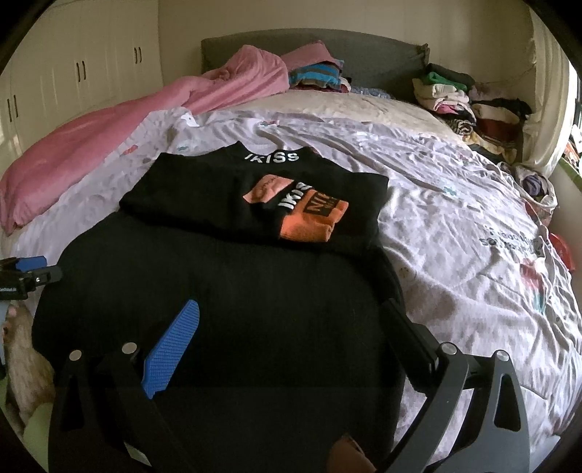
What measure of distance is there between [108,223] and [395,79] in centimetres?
212.3

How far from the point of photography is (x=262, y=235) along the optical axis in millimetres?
225

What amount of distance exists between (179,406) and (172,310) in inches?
3.37

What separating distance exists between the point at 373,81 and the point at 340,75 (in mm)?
331

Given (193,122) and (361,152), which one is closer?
(361,152)

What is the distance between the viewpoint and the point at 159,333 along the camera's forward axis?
0.07 metres

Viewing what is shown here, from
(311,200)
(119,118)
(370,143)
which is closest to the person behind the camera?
(311,200)

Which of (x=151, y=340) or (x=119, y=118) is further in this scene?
(x=119, y=118)

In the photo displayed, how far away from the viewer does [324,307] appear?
17.6 centimetres

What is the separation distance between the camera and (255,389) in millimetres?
132

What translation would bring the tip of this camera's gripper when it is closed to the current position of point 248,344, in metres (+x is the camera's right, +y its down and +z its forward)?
(-0.031, 0.043, 0.025)

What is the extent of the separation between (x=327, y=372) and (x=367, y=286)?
8.6 centimetres

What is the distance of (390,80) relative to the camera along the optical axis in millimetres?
1407

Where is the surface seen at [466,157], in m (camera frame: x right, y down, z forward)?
(0.537, -0.248, 0.482)

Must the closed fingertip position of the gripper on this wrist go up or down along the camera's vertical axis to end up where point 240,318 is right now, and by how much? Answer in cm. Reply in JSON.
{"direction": "down", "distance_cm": 2.7}

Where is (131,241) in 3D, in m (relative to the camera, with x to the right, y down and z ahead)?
(-0.195, 0.002, 0.229)

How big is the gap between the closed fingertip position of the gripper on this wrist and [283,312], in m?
0.05

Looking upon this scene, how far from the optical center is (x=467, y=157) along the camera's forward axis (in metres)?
0.48

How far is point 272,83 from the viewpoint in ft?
3.72

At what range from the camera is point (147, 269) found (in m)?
0.20

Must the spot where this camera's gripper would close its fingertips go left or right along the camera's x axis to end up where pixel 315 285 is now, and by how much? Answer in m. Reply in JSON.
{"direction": "right", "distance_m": 0.022}

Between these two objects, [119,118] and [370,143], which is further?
[119,118]

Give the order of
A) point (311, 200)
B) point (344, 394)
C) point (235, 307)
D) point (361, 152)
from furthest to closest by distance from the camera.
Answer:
1. point (361, 152)
2. point (311, 200)
3. point (235, 307)
4. point (344, 394)

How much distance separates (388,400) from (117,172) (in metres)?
0.63

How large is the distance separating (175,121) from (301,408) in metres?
0.80

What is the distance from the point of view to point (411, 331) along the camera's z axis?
78 mm

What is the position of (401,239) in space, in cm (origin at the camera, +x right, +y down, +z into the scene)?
(13.5, 0.0, 24.4)
